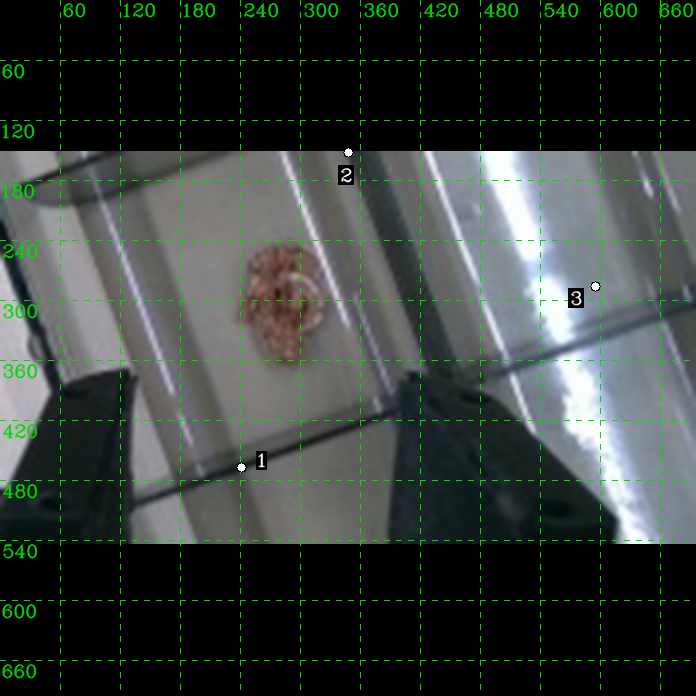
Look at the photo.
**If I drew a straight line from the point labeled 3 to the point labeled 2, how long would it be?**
6 centimeters

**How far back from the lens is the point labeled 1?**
17 centimeters

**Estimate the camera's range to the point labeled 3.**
18 centimeters

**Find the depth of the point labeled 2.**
17 centimeters

